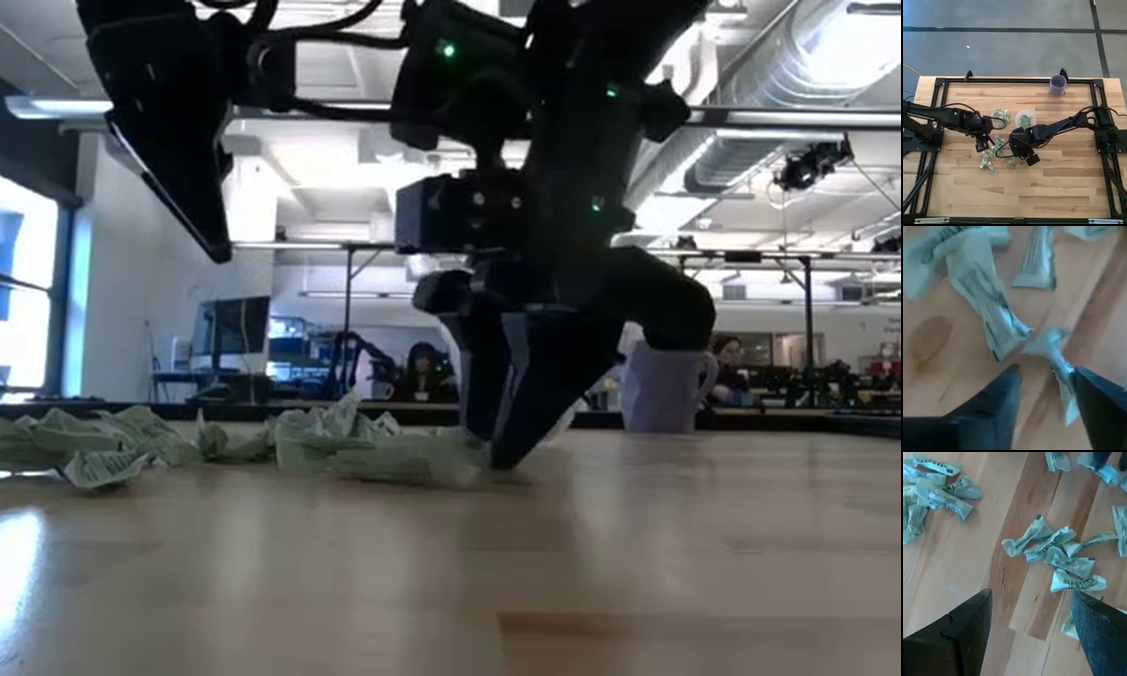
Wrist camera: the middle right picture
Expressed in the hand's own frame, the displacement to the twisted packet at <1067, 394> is 9 millimetres right, 8 millimetres down and 7 millimetres back.
